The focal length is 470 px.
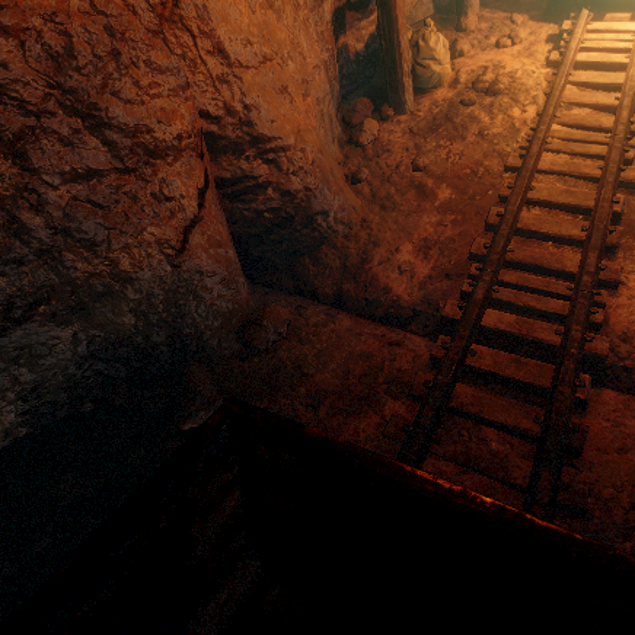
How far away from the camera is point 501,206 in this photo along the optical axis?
4318 millimetres

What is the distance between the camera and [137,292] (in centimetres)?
325

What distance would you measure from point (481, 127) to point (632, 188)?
1695 millimetres

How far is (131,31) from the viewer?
2.79 m

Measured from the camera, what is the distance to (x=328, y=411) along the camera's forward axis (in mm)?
3135

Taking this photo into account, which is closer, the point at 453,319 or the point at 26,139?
the point at 26,139

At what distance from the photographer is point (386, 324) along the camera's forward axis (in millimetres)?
4074

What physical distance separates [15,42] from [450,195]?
3.60 m

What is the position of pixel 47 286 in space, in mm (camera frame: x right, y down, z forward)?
(-1648, -199, 2987)

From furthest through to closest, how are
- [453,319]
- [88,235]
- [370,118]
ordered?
[370,118]
[453,319]
[88,235]

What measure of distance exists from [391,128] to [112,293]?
383cm

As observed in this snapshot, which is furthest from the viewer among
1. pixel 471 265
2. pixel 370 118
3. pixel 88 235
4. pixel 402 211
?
pixel 370 118

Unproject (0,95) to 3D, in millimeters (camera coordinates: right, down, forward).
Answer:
(-1598, -1133, 2459)

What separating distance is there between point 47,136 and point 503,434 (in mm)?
3178

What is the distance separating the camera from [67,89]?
265cm

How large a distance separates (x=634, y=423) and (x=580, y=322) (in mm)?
736

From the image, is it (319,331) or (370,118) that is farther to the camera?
(370,118)

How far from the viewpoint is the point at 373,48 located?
19.7ft

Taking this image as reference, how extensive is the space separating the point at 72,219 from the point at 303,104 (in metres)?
2.40

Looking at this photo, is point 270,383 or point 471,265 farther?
point 471,265

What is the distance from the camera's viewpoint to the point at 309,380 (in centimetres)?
336

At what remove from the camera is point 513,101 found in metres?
5.04

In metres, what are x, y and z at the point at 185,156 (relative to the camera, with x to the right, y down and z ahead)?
(-0.90, -1.12, 3.27)
